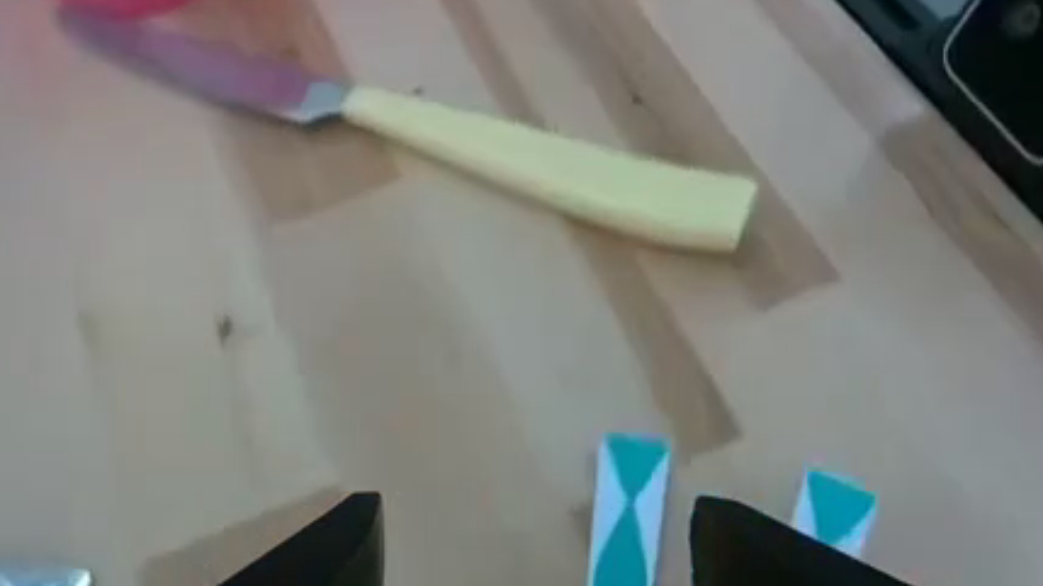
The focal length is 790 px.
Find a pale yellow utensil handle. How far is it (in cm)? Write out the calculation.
Pixel: (677, 205)
Endpoints: (363, 128), (746, 221)
Span in the image = sqrt((746 - 363)^2 + (221 - 128)^2) = 394 px
Physical span ≈ 10.3 cm
Distance from the camera = focal length * physical span / span in the image = 790 * 10.3 / 394 = 20.7 cm
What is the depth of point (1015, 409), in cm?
17.1
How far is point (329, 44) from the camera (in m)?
0.229
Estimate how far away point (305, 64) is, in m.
0.227
